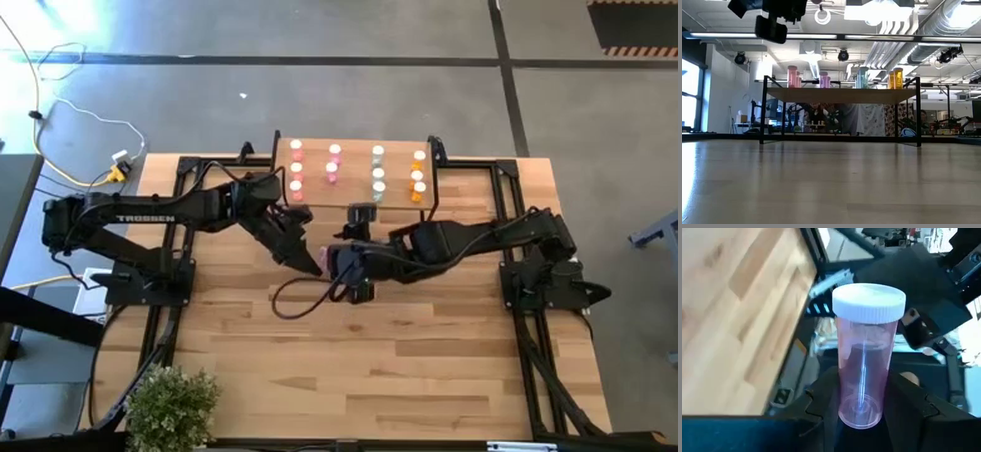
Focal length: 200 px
Prompt: how far is it the pink bottle at column 866, row 352 to the surface at column 907, row 433
Response: 3.6 cm

Prompt: Could you estimate how far the surface at column 907, row 433 is from the camera?
Response: 6.8 cm

Prompt: Give the 3D distance separating the surface at column 775, row 368 and the surface at column 808, row 264.
Response: 32.6 cm

